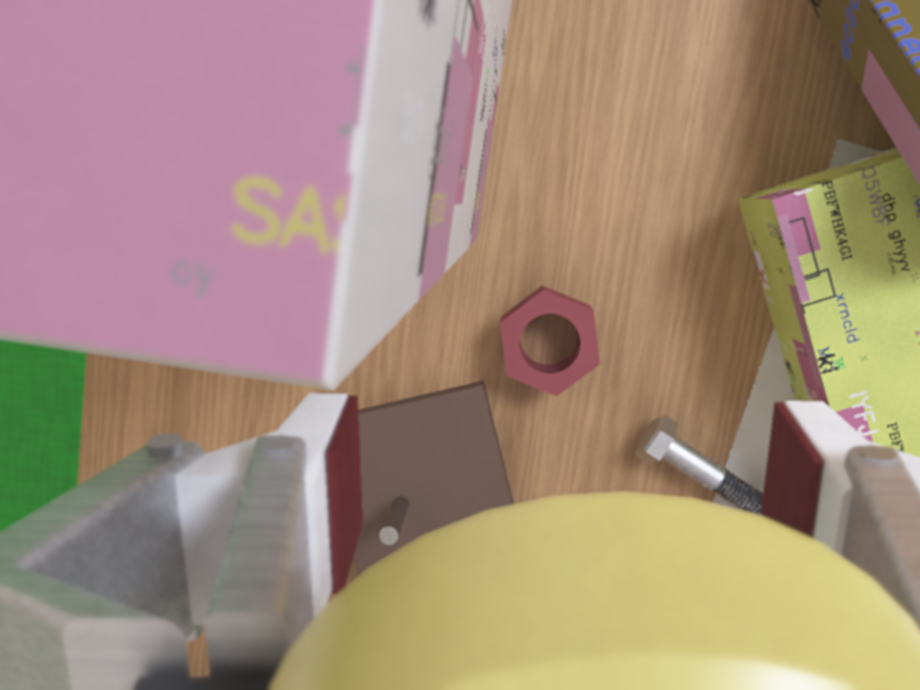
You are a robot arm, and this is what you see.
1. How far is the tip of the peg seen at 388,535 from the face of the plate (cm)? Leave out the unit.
3
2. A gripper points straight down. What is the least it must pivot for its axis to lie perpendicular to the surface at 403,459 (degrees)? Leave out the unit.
0
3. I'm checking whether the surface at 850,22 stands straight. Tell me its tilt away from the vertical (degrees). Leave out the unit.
0
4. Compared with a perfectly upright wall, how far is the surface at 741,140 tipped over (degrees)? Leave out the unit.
90
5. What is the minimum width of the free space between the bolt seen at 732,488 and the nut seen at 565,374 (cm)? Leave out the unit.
3
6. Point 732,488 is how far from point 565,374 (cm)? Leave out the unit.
7
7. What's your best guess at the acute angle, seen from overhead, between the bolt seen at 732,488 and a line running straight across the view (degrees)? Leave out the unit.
33
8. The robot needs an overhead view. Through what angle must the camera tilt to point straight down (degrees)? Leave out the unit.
10
